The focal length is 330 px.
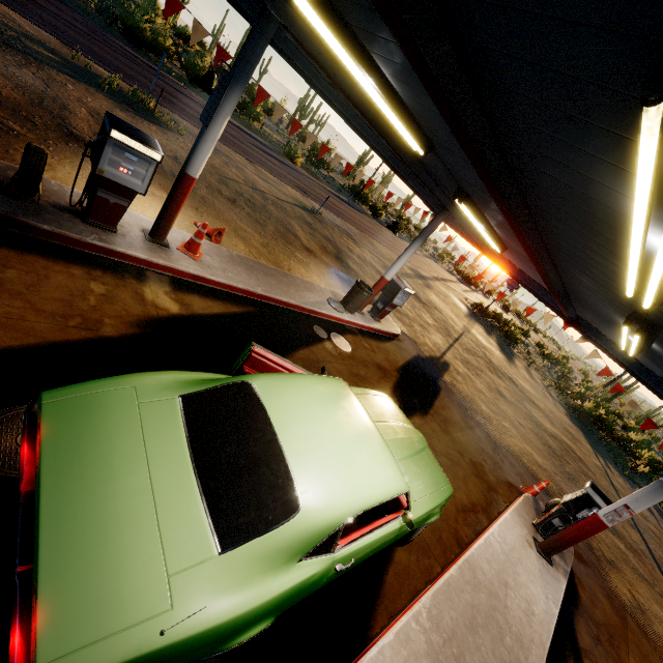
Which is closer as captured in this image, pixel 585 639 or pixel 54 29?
pixel 585 639

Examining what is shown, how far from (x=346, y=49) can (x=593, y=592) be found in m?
11.3

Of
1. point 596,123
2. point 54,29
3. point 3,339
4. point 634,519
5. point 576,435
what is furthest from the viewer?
point 576,435

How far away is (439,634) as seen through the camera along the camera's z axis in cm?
380

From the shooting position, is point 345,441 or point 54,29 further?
point 54,29

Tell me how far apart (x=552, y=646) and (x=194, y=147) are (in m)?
9.70

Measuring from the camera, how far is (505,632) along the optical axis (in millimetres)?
4488

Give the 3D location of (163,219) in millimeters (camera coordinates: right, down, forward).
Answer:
(-2926, -1954, 5762)

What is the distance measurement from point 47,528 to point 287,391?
1824mm

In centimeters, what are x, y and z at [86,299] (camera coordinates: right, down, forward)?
(-318, -41, 430)

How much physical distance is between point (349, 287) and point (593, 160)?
10.7 m

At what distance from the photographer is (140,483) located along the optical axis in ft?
7.07

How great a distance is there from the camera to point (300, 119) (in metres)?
46.5

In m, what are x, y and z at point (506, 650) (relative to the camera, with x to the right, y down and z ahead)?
(2.25, 4.11, 4.27)

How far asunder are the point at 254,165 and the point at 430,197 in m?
9.26

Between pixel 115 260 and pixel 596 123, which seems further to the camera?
pixel 115 260

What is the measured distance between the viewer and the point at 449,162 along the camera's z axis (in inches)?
209

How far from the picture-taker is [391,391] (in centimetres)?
834

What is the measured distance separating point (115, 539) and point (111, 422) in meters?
0.78

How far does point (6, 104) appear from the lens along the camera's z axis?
6.34m

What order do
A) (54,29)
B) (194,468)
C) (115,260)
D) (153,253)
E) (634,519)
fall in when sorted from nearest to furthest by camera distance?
(194,468) → (115,260) → (153,253) → (54,29) → (634,519)

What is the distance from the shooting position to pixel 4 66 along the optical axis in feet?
23.8

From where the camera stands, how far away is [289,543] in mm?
2273
